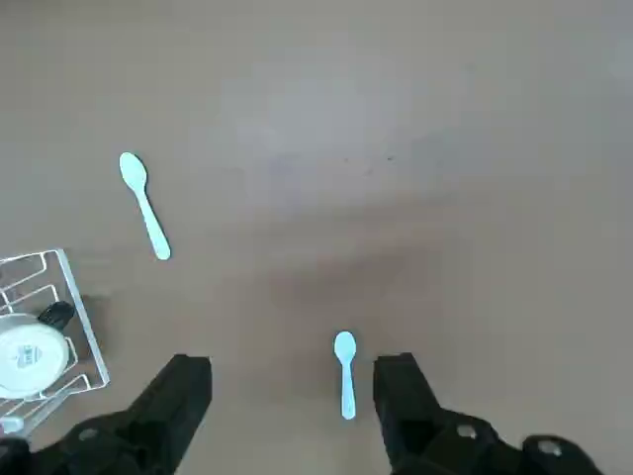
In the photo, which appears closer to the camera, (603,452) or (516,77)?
(516,77)

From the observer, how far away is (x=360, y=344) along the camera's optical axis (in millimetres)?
595

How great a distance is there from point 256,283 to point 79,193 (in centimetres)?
28.5

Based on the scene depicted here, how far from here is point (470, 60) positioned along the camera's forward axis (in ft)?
1.68

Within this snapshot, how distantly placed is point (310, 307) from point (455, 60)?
40.3 centimetres

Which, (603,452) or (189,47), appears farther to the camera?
(603,452)

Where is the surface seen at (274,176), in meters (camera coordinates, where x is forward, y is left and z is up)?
(0.543, 0.064, 0.092)

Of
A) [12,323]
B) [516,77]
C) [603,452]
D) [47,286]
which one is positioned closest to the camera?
[12,323]

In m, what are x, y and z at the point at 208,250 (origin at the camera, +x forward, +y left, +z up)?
(0.564, 0.164, -0.014)

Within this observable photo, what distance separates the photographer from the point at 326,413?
0.62m

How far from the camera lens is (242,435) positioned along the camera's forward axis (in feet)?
2.06

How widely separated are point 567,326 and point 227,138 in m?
0.59

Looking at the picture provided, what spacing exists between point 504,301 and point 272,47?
1.637 ft

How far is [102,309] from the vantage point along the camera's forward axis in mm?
582

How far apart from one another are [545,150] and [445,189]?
150 millimetres

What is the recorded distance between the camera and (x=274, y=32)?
1.656 feet

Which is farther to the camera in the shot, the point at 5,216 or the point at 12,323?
the point at 5,216

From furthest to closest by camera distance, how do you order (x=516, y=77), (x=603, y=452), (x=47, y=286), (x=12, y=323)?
(x=603, y=452)
(x=47, y=286)
(x=516, y=77)
(x=12, y=323)

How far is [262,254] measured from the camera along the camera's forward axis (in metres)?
0.57

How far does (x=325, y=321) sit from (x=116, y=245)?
33.2cm

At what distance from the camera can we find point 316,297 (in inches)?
22.81

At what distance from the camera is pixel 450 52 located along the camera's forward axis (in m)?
0.51

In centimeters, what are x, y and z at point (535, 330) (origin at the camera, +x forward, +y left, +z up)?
(59.2, -33.7, -13.8)
